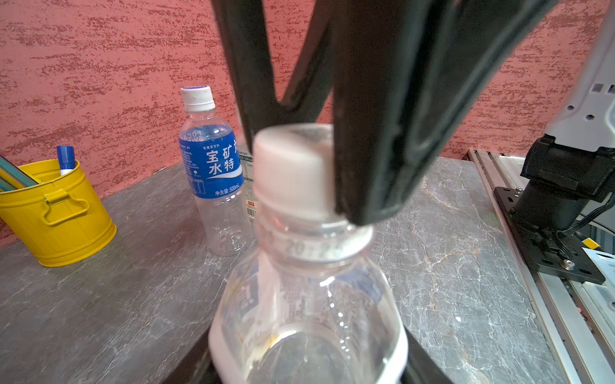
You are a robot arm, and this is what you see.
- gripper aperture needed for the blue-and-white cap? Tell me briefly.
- About 30 mm across.
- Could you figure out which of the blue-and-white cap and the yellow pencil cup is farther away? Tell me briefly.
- The more distant is the yellow pencil cup.
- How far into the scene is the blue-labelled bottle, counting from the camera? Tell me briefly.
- 245 mm.
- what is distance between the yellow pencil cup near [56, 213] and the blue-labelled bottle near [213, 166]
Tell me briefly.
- ~224 mm
